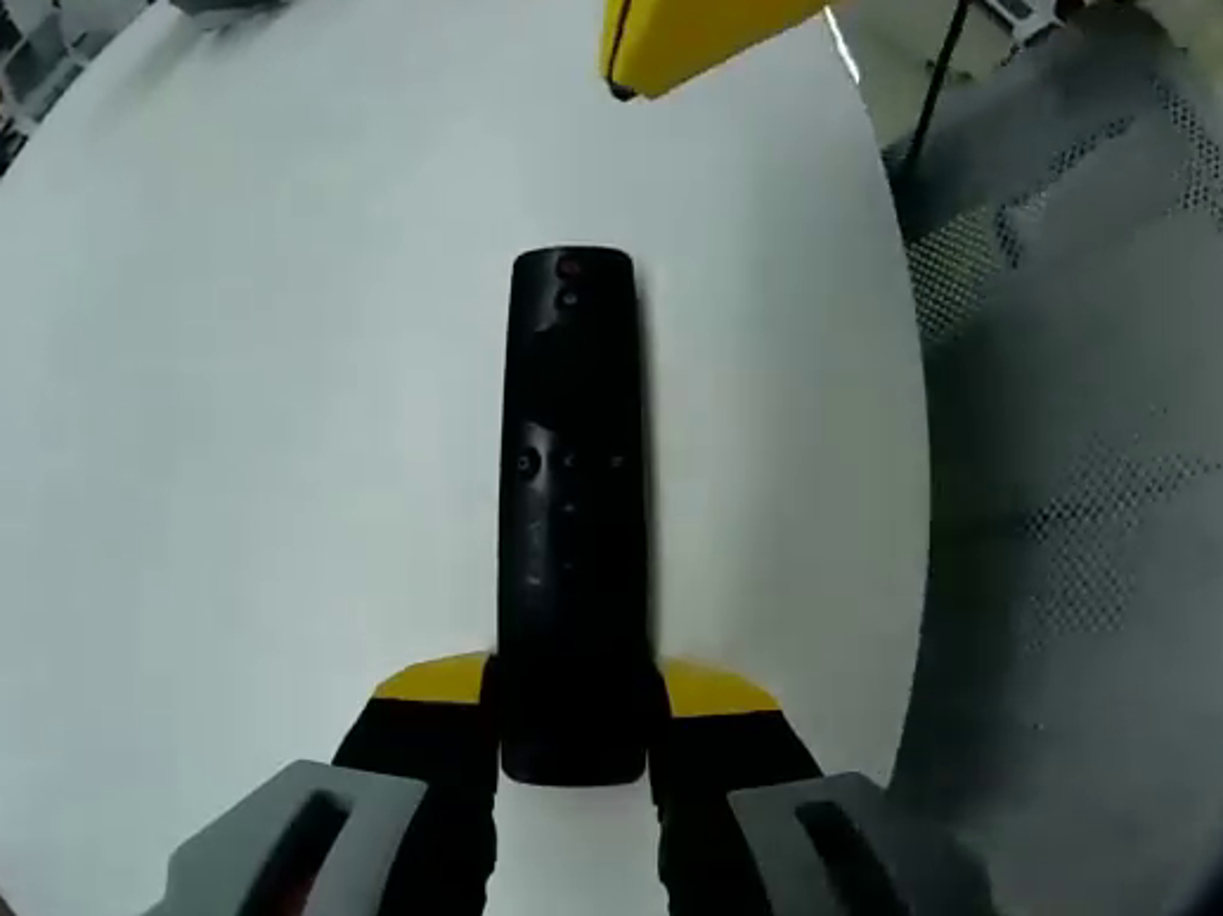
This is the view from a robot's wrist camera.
[request] How wide is the long black remote control from the gripper's point of view?
a. 5.1 centimetres
b. 3.5 centimetres
c. 7.5 centimetres
[reply] b
